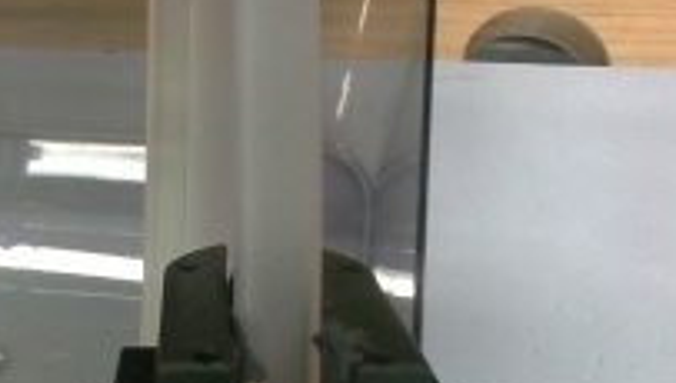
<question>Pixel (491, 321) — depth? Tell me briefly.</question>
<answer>Close to 8.8in.</answer>
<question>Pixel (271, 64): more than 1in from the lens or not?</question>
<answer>Yes.</answer>
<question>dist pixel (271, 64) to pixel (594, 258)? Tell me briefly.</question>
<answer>Estimated: 6.8in.</answer>
